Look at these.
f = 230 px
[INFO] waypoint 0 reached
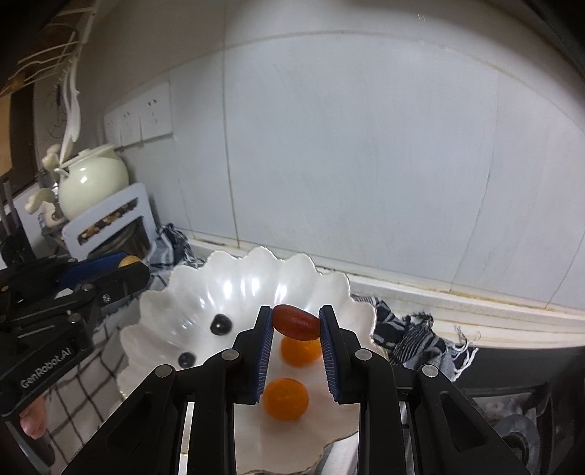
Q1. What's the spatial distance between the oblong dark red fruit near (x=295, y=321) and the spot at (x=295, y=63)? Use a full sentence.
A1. The oblong dark red fruit near (x=295, y=321) and the spot at (x=295, y=63) sit about 25.6 centimeters from each other.

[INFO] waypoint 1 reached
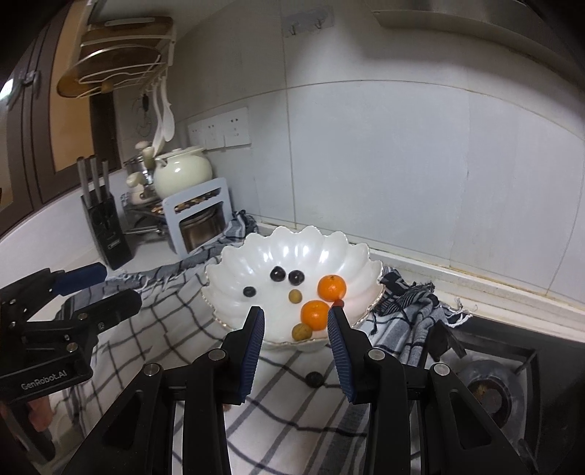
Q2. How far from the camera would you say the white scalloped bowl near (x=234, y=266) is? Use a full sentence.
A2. By my estimate, the white scalloped bowl near (x=234, y=266) is 40.2 centimeters from the camera.

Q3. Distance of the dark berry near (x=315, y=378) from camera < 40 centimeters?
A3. yes

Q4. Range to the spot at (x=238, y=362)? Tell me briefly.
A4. The camera depth at the spot at (x=238, y=362) is 7.5 centimeters.

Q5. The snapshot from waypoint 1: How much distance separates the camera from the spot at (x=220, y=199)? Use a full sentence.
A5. The spot at (x=220, y=199) appears at a camera distance of 52.9 centimeters.

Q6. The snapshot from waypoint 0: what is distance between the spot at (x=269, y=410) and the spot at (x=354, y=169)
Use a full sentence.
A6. The distance of the spot at (x=269, y=410) from the spot at (x=354, y=169) is about 26.9 centimeters.

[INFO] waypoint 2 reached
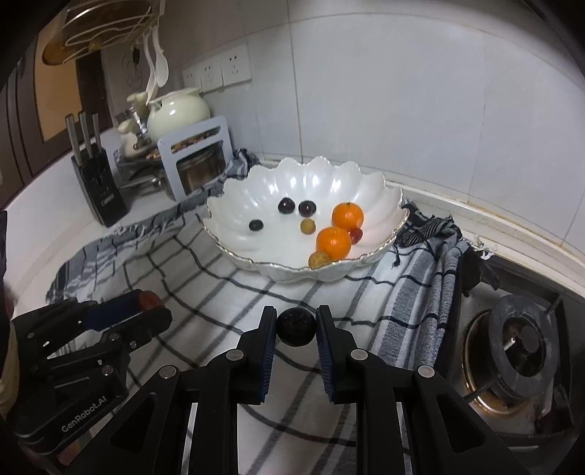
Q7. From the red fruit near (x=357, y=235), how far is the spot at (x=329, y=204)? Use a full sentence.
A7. The red fruit near (x=357, y=235) and the spot at (x=329, y=204) are 10.4 centimeters apart.

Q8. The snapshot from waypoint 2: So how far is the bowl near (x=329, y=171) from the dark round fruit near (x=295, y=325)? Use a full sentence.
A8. As the crow flies, the bowl near (x=329, y=171) to the dark round fruit near (x=295, y=325) is 34.7 centimeters.

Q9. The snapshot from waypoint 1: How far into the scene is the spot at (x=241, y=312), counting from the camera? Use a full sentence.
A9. Measured from the camera, the spot at (x=241, y=312) is 34.3 centimeters away.

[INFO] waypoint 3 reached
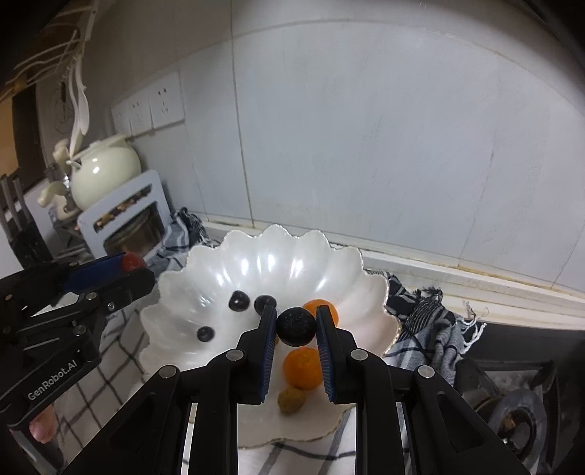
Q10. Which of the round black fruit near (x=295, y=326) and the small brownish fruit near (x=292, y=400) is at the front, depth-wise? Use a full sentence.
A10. Between the round black fruit near (x=295, y=326) and the small brownish fruit near (x=292, y=400), the one that comes first in depth is the round black fruit.

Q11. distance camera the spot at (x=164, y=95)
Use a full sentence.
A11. Measured from the camera, the spot at (x=164, y=95) is 26.4 centimeters away.

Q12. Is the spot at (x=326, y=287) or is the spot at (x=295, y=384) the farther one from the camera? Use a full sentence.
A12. Between the spot at (x=326, y=287) and the spot at (x=295, y=384), the greater distance from the camera belongs to the spot at (x=326, y=287).

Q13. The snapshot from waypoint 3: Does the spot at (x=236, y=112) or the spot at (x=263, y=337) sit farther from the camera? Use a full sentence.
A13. Between the spot at (x=263, y=337) and the spot at (x=236, y=112), the one that lies farther from the camera is the spot at (x=236, y=112).

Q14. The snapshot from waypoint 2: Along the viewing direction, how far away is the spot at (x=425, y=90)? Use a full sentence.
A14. From where the picture was taken, the spot at (x=425, y=90) is about 23.6 centimeters away.

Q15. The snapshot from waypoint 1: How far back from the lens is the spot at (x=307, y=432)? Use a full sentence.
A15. Relative to the camera, the spot at (x=307, y=432) sits at a depth of 18.7 centimeters.

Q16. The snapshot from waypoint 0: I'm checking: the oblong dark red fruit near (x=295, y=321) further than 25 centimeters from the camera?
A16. no

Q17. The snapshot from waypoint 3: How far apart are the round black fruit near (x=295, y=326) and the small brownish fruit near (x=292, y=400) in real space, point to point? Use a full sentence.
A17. The round black fruit near (x=295, y=326) and the small brownish fruit near (x=292, y=400) sit about 11.9 centimeters from each other.

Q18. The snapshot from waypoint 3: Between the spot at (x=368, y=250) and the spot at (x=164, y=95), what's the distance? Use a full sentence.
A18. The actual distance between the spot at (x=368, y=250) and the spot at (x=164, y=95) is close to 42.8 centimeters.

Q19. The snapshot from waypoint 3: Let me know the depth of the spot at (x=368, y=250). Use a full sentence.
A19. The distance between the lens and the spot at (x=368, y=250) is 32.7 centimeters.

